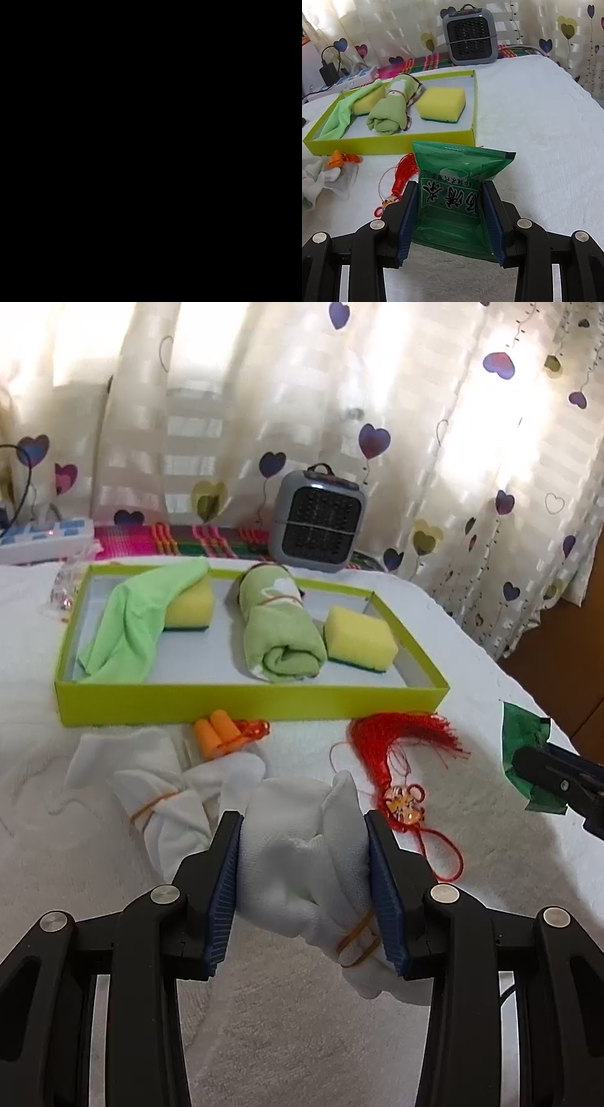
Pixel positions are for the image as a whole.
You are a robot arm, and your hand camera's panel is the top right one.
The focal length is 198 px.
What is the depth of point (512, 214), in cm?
8.4
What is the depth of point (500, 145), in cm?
22.5
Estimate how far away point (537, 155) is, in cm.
20.2
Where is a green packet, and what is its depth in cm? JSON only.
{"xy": [459, 197], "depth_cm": 11.2}
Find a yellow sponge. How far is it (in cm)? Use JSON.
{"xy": [442, 104], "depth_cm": 25.5}
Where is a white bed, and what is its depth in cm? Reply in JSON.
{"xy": [562, 146], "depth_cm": 20.2}
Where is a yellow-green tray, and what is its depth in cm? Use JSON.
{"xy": [392, 143], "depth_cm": 23.0}
